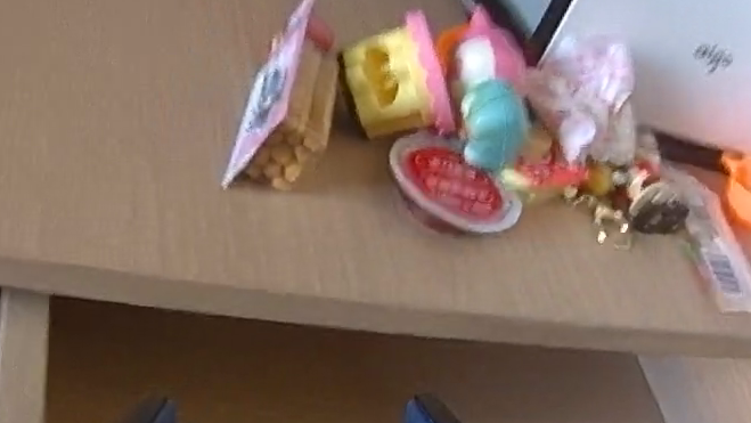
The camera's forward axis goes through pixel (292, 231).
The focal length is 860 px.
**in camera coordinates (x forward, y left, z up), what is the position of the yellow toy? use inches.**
(14.0, -1.8, 2.5)

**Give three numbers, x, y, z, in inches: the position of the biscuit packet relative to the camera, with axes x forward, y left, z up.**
(12.4, 0.0, 1.5)

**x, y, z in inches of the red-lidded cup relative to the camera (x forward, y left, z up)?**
(13.5, -2.7, 0.6)

